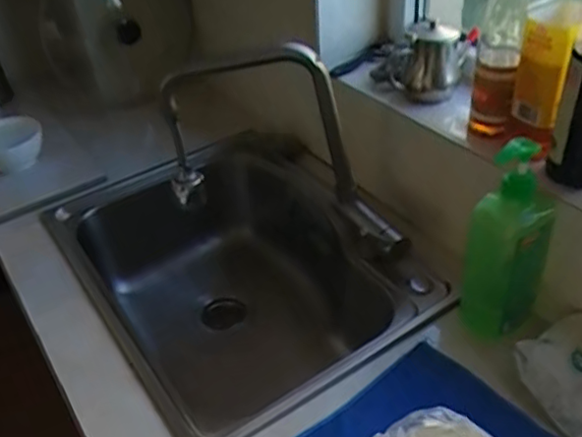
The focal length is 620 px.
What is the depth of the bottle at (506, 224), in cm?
72.7
